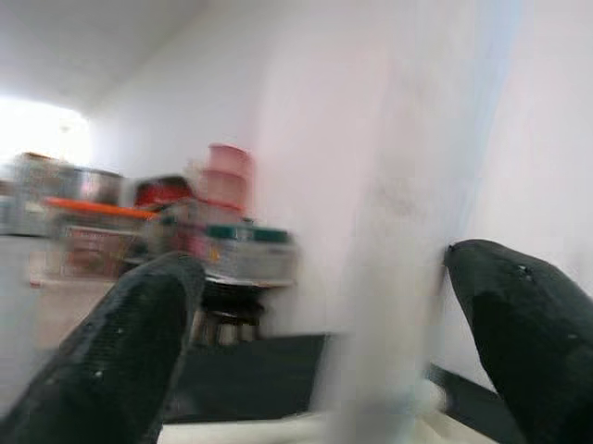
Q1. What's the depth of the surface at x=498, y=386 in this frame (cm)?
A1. 8 cm

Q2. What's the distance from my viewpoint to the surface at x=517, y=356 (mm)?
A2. 68 mm

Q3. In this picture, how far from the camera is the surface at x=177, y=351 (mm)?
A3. 75 mm

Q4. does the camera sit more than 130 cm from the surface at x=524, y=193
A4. no

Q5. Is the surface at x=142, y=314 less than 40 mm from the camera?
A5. no

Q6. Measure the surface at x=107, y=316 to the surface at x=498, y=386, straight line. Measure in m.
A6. 0.08 m

